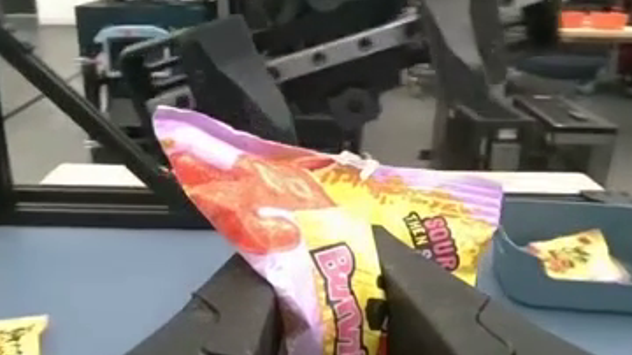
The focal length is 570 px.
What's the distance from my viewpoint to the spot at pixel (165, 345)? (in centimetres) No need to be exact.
6 cm.
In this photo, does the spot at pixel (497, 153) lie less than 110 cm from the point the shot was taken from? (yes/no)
No.
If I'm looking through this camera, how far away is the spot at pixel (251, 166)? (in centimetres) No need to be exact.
9 cm.
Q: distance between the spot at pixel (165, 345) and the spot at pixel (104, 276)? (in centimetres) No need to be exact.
50 cm.
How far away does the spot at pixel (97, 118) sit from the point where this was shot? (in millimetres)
578 mm.
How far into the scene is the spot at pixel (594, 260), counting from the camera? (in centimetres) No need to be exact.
53 cm.
